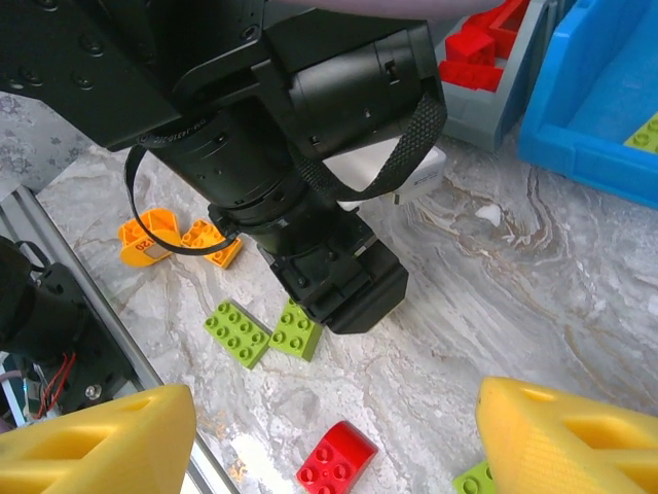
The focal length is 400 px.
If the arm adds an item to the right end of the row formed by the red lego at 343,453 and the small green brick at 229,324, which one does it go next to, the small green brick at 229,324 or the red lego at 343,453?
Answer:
The red lego
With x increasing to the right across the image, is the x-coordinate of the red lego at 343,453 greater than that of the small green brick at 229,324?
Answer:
Yes
